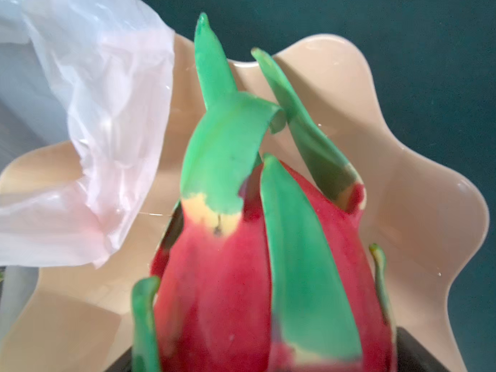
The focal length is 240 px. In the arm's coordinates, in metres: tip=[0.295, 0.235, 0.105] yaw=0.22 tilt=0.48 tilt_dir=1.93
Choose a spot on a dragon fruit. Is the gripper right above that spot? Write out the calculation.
Dragon fruit: at (264, 335)
Going straight down, the gripper lands at: (266, 344)
Error right in the image: about 0.002 m
Error up in the image: about 0.019 m
Image right, in the arm's axes = (cos(yaw), sin(yaw)) = (cos(0.22), sin(0.22)) = (0.976, 0.218)
Image up, in the arm's axes = (-sin(yaw), cos(yaw)) = (-0.218, 0.976)
Move = error right * image right + error up * image up = 0.002 * (0.976, 0.218) + 0.019 * (-0.218, 0.976) = (-0.002, 0.019) m
Goal = tip + move = (0.295, 0.235) + (-0.002, 0.019) = (0.293, 0.254) m
Distance to move = sqrt((-0.002)^2 + 0.019^2) = 0.019 m
Lined up (within 0.02 m)? 0.019 < 0.02, so yes
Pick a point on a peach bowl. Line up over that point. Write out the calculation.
Peach bowl: at (67, 316)
Going straight down, the gripper lands at: (266, 344)
Error right in the image: about -0.128 m
Error up in the image: about -0.014 m, after correcting for the viewing angle (in raw pixels, the point is above the landing spot)
Image right, in the arm's axes = (cos(yaw), sin(yaw)) = (cos(0.22), sin(0.22)) = (0.976, 0.218)
Image up, in the arm's axes = (-sin(yaw), cos(yaw)) = (-0.218, 0.976)
Move = error right * image right + error up * image up = -0.128 * (0.976, 0.218) + (-0.014) * (-0.218, 0.976) = (-0.122, -0.042) m
Goal = tip + move = (0.295, 0.235) + (-0.122, -0.042) = (0.173, 0.193) m
Distance to move = sqrt((-0.122)^2 + (-0.042)^2) = 0.129 m
Lined up before the move (within 0.02 m)? 0.129 >= 0.02, so no
